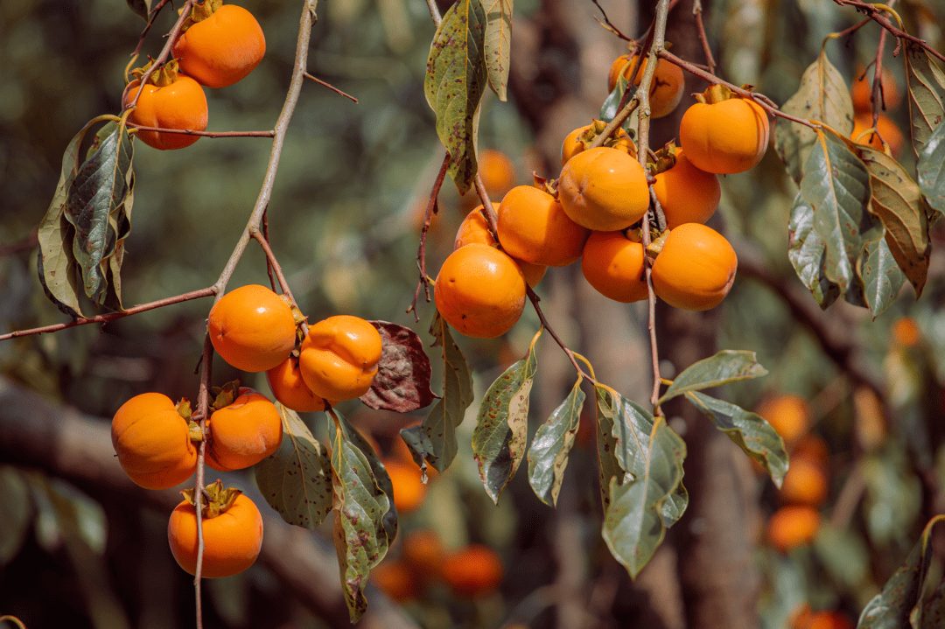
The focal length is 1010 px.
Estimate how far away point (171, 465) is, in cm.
62.0
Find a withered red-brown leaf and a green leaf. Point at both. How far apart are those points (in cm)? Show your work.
Withered red-brown leaf: at (400, 371), depth: about 69.5 cm
Green leaf: at (358, 512), depth: about 65.2 cm
Offset in the image plane: about 9.1 cm
Depth offset = 69.5 - 65.2 = 4.3 cm
Straight-line distance = sqrt(offset in the image plane^2 + depth offset^2) = sqrt(9.1^2 + 4.3^2) = 10.1 cm
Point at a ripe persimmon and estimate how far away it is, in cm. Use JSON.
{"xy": [153, 442], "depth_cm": 60.6}
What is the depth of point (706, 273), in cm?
59.9
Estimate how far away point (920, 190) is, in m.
0.630
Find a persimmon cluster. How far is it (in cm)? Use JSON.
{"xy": [612, 213], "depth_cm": 59.5}
